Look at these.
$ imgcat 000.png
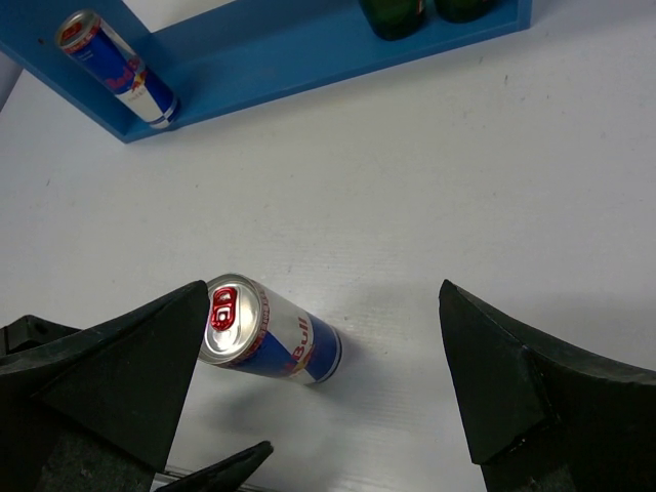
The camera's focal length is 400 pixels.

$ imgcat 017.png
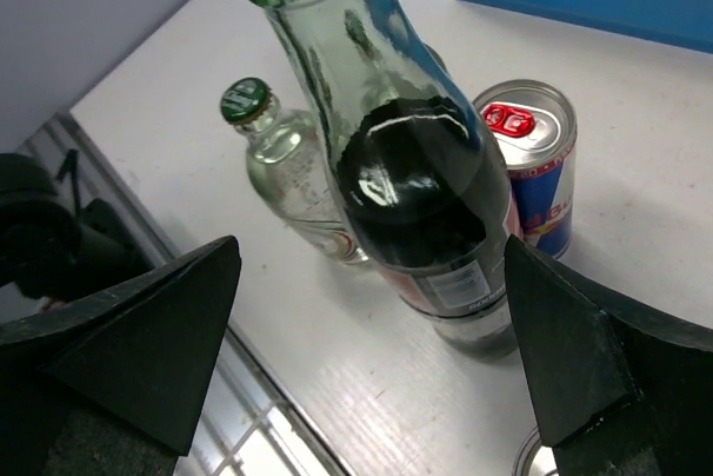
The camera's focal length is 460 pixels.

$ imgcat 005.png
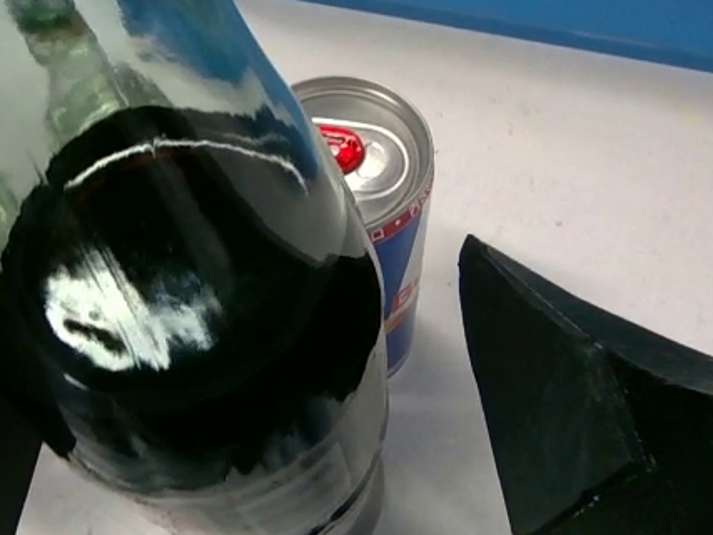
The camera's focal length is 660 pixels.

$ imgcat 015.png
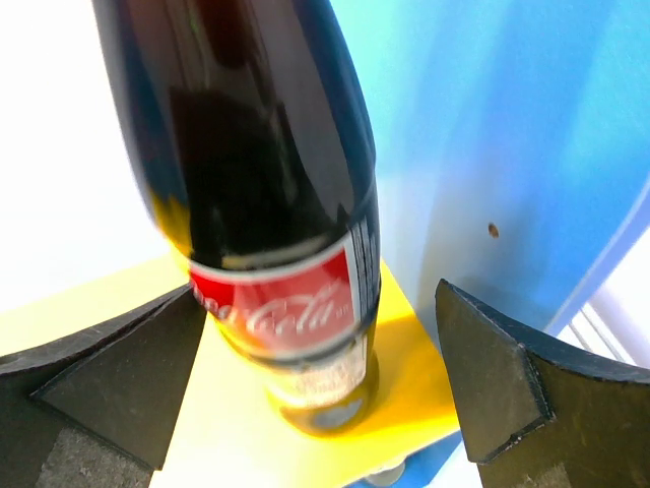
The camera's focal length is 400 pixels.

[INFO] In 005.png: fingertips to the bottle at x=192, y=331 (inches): 2.8
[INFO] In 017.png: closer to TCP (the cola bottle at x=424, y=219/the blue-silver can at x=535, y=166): cola bottle
